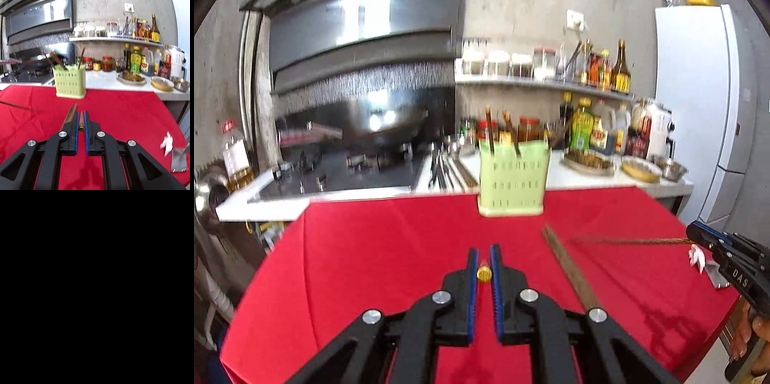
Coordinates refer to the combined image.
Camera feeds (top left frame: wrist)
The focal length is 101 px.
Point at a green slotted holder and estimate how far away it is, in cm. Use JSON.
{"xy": [70, 82], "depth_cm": 43.1}
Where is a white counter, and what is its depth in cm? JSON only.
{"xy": [112, 82], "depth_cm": 61.8}
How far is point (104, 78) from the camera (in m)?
0.690
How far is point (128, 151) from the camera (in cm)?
5.3
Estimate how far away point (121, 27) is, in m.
0.636
